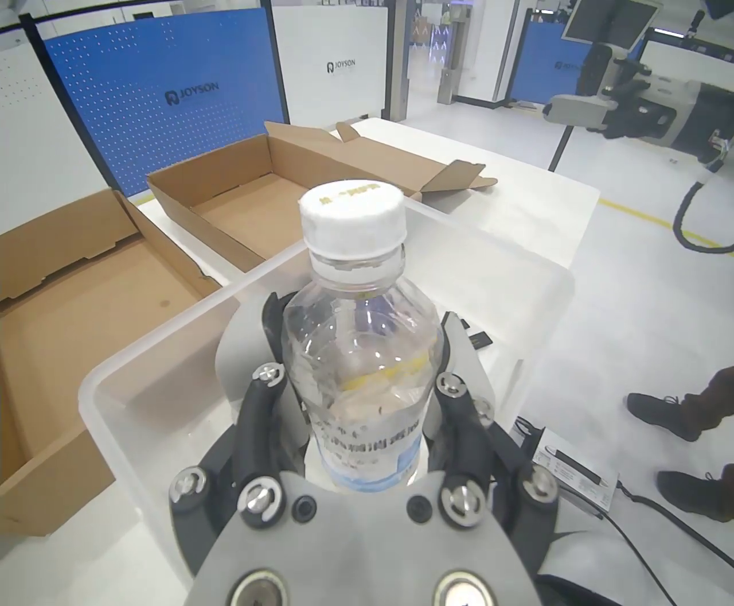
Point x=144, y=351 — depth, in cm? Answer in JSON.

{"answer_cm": 16.5}

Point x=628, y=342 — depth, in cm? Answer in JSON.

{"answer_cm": 120.9}

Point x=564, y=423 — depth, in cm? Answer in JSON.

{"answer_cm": 96.6}

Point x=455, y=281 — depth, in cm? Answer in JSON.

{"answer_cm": 29.2}

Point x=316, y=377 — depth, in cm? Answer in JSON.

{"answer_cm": 9.8}

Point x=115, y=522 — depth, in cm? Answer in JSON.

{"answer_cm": 18.0}

